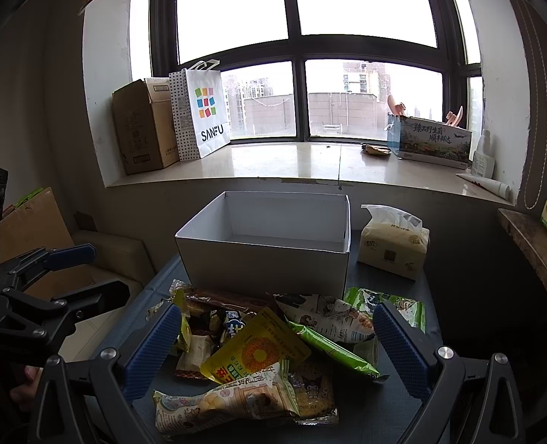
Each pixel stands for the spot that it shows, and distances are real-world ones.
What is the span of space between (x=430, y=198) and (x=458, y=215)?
103 millimetres

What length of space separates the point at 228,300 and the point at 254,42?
3.705 feet

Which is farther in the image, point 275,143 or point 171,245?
point 275,143

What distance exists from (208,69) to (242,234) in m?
0.82

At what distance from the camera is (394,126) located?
0.73 meters

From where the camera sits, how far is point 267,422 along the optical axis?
186 millimetres

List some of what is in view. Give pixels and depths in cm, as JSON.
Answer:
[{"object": "green packet", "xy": [331, 346], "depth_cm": 22.7}]

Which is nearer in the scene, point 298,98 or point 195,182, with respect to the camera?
point 195,182

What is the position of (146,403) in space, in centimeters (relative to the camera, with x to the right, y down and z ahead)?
(-18.2, 25.2, 21.2)

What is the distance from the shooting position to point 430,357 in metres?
0.06

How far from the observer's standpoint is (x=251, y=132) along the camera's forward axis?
1.12 meters

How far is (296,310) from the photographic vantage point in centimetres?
30.0

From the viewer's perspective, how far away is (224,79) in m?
1.00

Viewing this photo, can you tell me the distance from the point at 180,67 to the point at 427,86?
1262mm

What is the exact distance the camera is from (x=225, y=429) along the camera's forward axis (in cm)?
19.1

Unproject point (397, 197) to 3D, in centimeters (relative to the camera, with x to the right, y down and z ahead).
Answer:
(29.8, -6.3, 49.7)

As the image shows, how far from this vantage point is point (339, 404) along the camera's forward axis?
21.2 centimetres

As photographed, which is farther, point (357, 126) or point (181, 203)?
point (357, 126)
